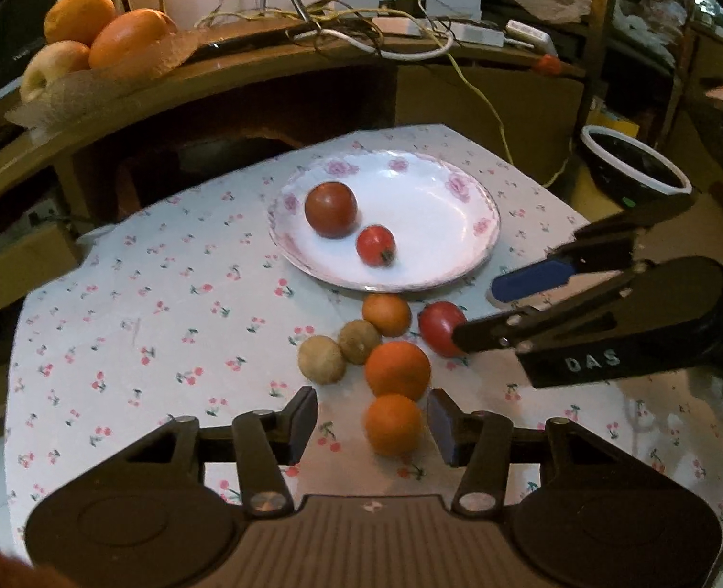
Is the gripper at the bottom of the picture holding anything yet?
It doesn't appear to be; its jaws are open around an orange fruit.
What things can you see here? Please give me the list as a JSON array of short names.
["white plate with pink flowers", "red tomatoes", "orange fruits", "small pale tan round items", "cherry-print tablecloth", "black grippers", "wooden shelf", "fruit on the shelf", "cables", "dark bin with a white rim"]
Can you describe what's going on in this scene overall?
A table covered with a patterned cloth holds a floral-rimmed plate and a loose cluster of round produce in reds, oranges and pale tan. One black gripper reaches in from the bottom and another, marked DAS, comes in from the right. Behind the table is a cluttered wooden shelf with more fruit and tangled cables.
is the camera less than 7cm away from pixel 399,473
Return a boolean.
false
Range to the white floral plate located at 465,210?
~29.2cm
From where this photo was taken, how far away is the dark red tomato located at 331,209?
~26.2cm
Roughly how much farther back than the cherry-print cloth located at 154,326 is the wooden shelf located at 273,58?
~6.5cm
